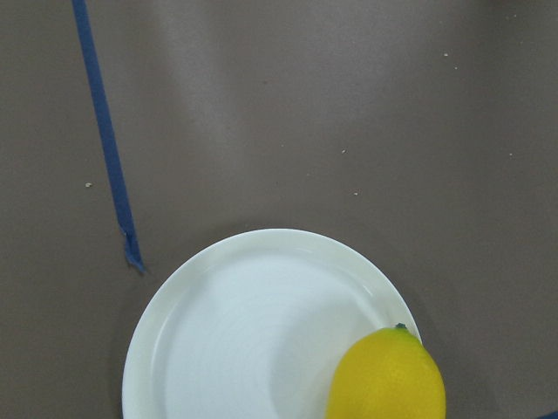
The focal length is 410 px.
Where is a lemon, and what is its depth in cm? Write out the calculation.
Position in the image: (386, 377)
Edges: (336, 371), (438, 371)
Apparent span = 438 - 336 = 102 px
True span ≈ 5.7 cm
Depth = focal length * true span / apparent span = 410 * 5.7 / 102 = 22.9 cm
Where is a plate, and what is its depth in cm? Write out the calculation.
Position in the image: (242, 336)
Edges: (139, 323), (414, 323)
Apparent span = 414 - 139 = 275 px
True span ≈ 17.5 cm
Depth = focal length * true span / apparent span = 410 * 17.5 / 275 = 26.1 cm
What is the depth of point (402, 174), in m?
0.301
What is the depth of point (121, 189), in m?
0.285
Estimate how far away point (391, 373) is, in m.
0.218
